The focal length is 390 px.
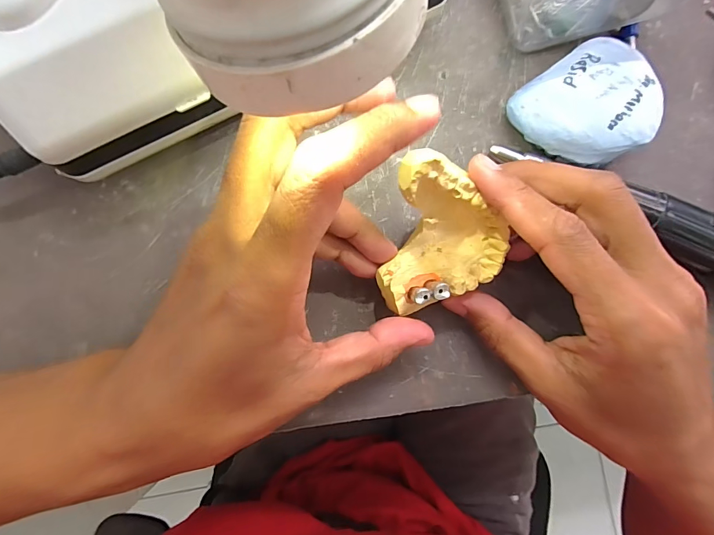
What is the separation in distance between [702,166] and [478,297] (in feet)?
0.508

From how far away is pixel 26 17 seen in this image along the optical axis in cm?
13.3

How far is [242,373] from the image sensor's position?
0.426ft

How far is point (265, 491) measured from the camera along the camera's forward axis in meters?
0.397

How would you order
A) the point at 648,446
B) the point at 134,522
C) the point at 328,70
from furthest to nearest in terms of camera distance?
the point at 134,522 > the point at 648,446 > the point at 328,70

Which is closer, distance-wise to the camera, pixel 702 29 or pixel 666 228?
pixel 666 228

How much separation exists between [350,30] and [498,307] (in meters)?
0.138

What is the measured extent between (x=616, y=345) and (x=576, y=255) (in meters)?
0.035

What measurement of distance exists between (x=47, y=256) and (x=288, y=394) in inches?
5.63

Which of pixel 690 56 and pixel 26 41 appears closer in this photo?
pixel 26 41

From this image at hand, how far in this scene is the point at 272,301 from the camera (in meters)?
0.118

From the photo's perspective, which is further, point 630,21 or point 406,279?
point 630,21

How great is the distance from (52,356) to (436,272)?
0.185 meters

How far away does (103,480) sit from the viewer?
0.141 m

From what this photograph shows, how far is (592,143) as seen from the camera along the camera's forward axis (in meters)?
0.188

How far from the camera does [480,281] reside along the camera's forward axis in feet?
0.585

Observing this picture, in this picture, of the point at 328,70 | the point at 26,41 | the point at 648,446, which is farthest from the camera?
the point at 648,446

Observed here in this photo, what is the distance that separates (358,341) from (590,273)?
0.090m

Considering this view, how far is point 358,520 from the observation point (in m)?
0.378

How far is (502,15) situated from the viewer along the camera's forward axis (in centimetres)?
21.6

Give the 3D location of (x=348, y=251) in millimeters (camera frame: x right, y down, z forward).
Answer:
(-4, -7, 181)

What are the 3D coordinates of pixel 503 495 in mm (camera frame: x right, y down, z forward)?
(153, 238, 412)

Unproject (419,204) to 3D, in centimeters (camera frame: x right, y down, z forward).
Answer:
(2.8, -2.8, 17.4)
